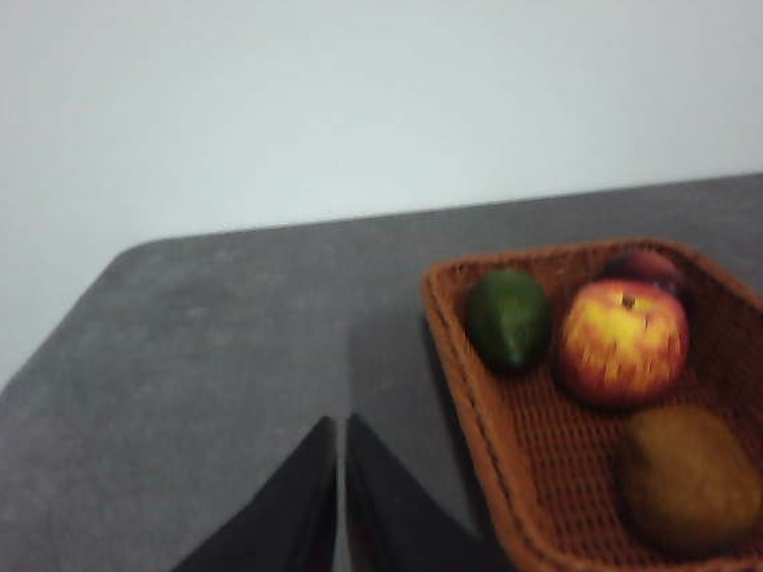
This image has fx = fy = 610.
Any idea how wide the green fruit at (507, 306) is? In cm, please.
about 5.3 cm

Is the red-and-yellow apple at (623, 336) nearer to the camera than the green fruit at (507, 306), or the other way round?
the red-and-yellow apple

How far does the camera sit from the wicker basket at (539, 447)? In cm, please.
about 34.5 cm

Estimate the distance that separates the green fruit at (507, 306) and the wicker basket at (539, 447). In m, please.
about 0.091 m

